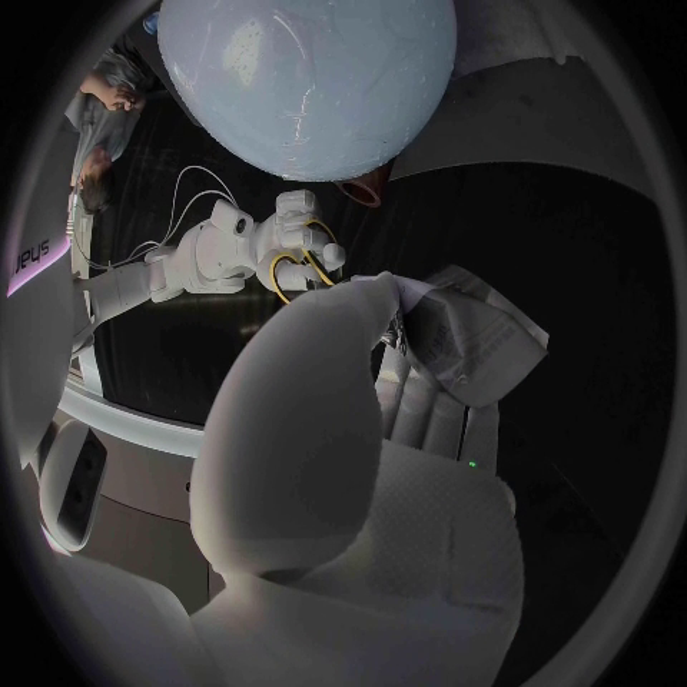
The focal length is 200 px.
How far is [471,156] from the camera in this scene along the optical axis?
210 millimetres

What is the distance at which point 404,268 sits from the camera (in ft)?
2.62

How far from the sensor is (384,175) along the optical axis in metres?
0.28

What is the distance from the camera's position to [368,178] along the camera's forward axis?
0.895 feet

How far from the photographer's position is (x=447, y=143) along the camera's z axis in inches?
8.60

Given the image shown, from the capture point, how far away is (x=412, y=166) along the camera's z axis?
0.33 metres
